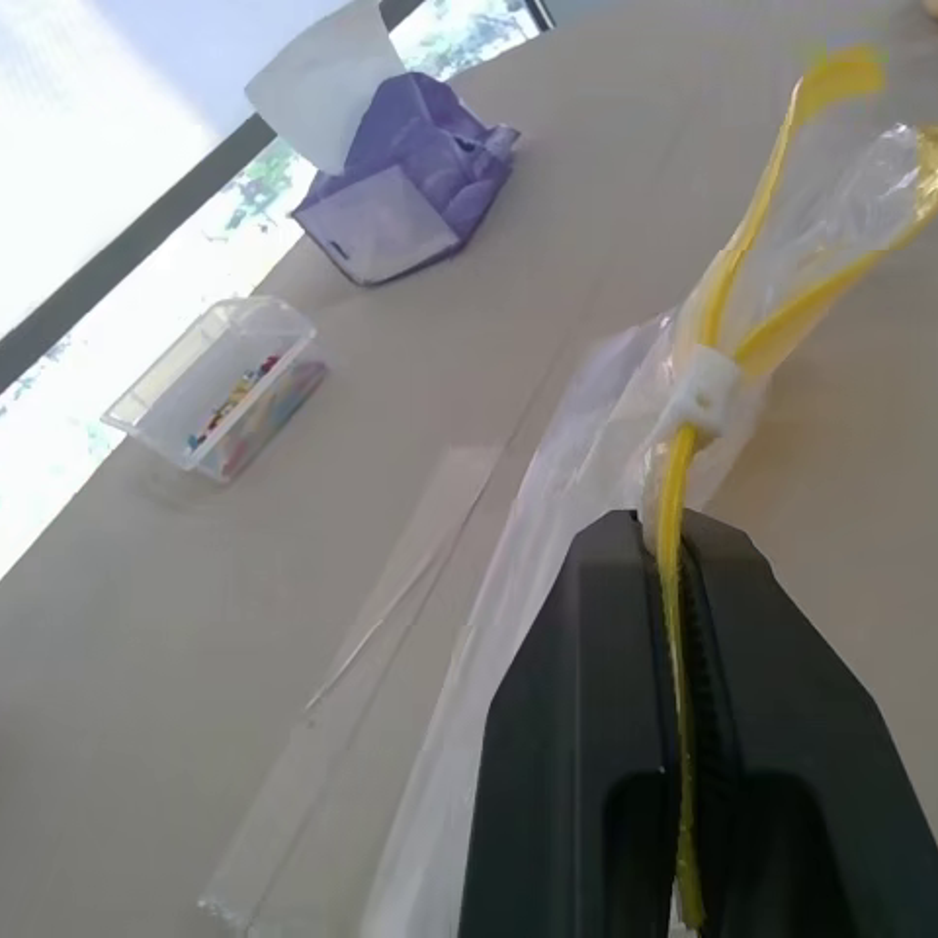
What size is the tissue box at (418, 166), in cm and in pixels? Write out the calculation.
Actual size ~ 12.4 cm
Edges: (348, 275), (461, 103)
Apparent size = sqrt((461 - 348)**2 + (275 - 103)**2) = 206 px
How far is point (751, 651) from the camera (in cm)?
6.7
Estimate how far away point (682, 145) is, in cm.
38.0
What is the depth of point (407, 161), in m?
0.41
